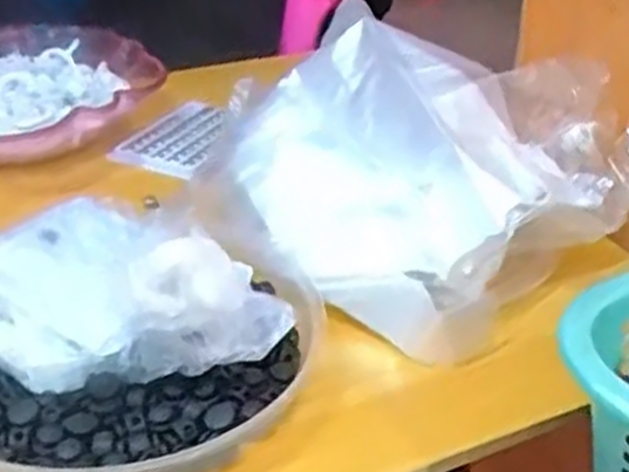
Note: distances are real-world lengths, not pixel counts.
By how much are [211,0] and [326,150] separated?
565mm

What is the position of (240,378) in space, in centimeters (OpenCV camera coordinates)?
(-4.2, 8.0, 50.4)

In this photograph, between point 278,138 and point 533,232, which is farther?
point 278,138

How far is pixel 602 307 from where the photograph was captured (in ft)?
1.431

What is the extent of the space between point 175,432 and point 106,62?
0.492 metres

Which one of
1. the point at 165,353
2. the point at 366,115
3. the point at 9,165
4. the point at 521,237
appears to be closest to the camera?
the point at 165,353

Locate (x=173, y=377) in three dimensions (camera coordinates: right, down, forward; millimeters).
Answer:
(-77, 78, 491)

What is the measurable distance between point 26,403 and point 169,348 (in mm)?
87

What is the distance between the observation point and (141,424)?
48.2 centimetres

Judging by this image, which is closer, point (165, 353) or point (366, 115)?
point (165, 353)

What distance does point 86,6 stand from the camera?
1.141m

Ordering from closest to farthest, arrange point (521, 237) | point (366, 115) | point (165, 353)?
point (165, 353), point (521, 237), point (366, 115)

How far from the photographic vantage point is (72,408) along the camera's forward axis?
1.602 feet

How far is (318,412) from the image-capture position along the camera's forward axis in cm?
50.8

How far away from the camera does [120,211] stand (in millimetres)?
578

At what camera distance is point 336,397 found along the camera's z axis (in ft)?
1.710

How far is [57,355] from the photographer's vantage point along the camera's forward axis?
48.5cm

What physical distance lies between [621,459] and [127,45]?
0.628m

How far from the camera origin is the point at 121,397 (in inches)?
19.32

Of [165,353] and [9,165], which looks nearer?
[165,353]

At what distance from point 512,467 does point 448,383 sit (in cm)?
61.2

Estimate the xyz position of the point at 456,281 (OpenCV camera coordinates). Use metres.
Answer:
(0.091, 0.029, 0.572)

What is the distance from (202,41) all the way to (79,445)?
32.08 inches
